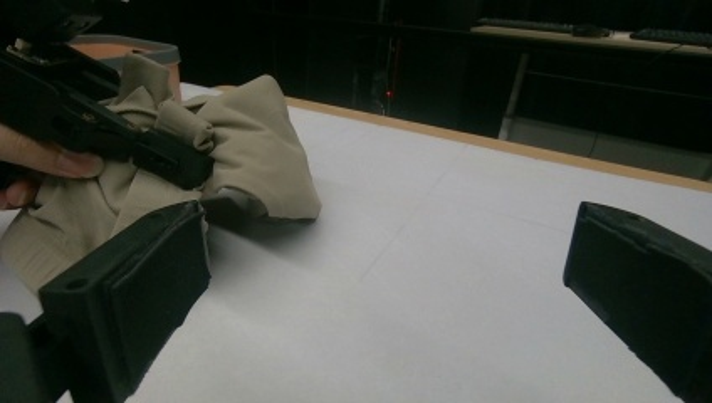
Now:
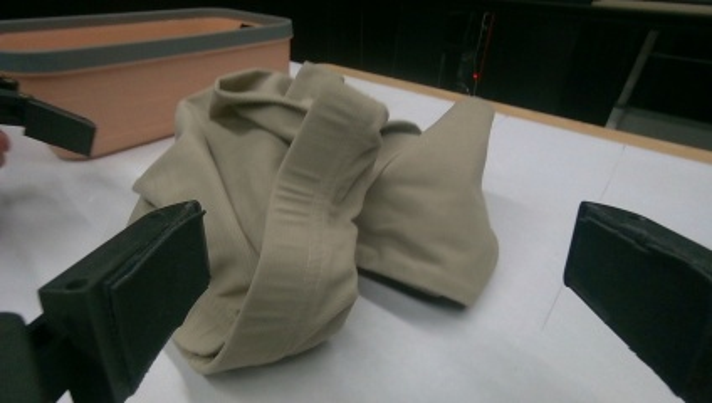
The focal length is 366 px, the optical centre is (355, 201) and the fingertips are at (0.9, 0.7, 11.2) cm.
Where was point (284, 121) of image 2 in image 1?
[142, 123]
